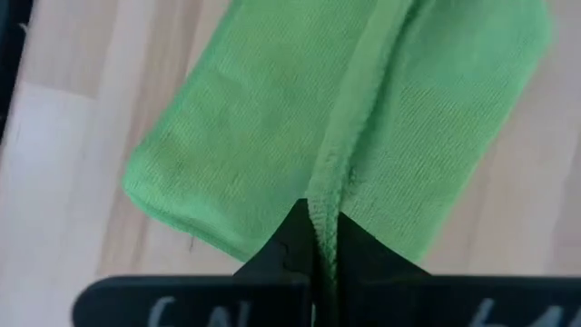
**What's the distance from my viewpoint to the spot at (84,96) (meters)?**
About 0.169 meters

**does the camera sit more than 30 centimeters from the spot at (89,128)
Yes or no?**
No

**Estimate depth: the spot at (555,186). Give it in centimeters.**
About 17.3 centimeters

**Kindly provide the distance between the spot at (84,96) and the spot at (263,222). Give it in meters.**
About 0.126 meters

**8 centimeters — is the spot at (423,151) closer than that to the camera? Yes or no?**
No

